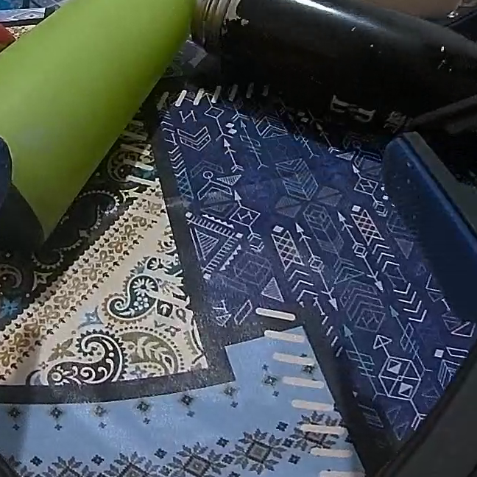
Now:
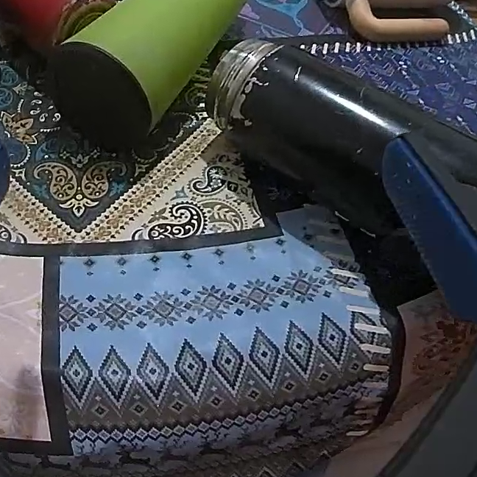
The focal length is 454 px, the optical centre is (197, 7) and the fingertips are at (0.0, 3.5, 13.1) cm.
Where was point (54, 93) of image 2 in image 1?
out of view
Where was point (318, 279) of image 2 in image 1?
[282, 440]
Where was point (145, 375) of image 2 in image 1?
out of view
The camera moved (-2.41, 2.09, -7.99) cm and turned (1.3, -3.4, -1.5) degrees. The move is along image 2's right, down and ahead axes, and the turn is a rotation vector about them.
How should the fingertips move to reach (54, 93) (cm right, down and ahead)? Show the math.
Same point in image 1: out of view, so can't triangulate
Depth by eye ≈ 23.0 cm
Right of the camera ≈ -7.6 cm
Down from the camera ≈ 4.5 cm
From the fingertips = (right, down, depth) - fingertips = (-7.6, 4.5, 23.0) - (0.0, 3.5, 13.1) = (-7.6, 1.0, 9.9) cm
Would the fingertips close on that exact spot? no
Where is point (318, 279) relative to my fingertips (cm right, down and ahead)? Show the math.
Same point in image 1: (282, 440)
Lens distortion: too large to triangulate
Depth by eye ≈ 16.7 cm
Right of the camera ≈ 5.3 cm
Down from the camera ≈ 11.8 cm
From the fingertips = (right, down, depth) - fingertips = (5.3, 11.8, 16.7) - (0.0, 3.5, 13.1) = (5.3, 8.3, 3.6) cm
Would the fingertips close on that exact spot? no
